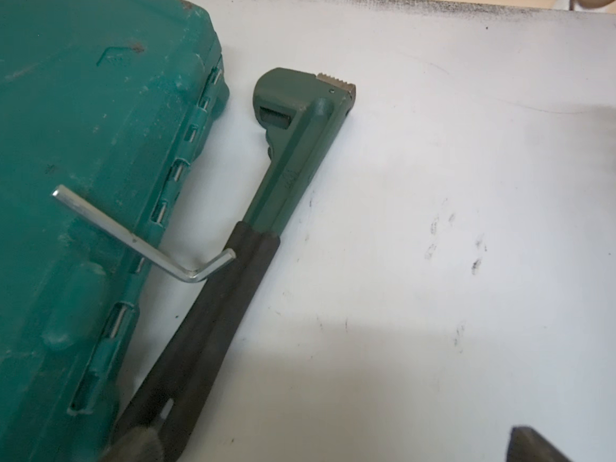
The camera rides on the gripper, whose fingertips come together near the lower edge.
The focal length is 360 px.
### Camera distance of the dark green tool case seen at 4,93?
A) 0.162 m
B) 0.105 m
A) 0.162 m

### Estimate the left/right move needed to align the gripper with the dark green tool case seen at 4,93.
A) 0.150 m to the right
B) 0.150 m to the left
B) 0.150 m to the left

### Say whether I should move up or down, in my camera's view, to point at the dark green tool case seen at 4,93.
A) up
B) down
A) up

